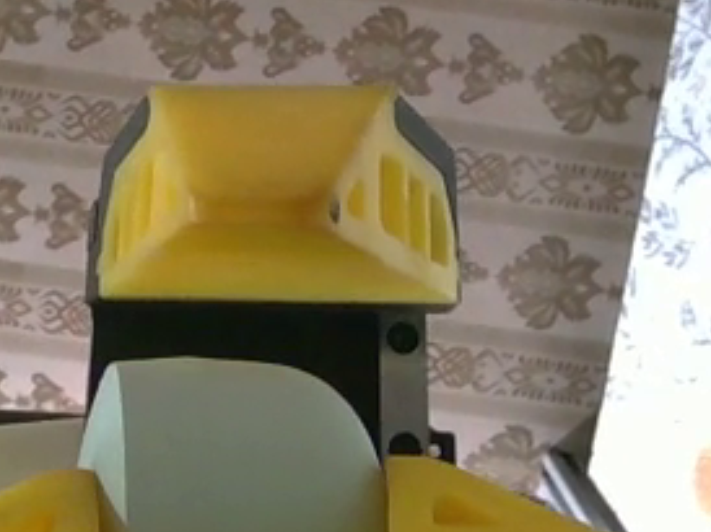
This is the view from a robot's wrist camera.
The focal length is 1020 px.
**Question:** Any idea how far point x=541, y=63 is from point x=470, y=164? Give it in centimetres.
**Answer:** about 8.4 centimetres

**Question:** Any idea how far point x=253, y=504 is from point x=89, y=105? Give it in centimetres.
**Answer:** about 63.2 centimetres

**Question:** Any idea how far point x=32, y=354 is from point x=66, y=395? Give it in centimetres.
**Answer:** about 3.9 centimetres

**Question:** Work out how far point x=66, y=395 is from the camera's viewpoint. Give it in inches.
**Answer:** about 28.9 inches

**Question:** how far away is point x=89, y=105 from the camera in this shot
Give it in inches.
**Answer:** about 26.7 inches

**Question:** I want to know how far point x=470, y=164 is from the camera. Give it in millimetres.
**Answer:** about 715 millimetres

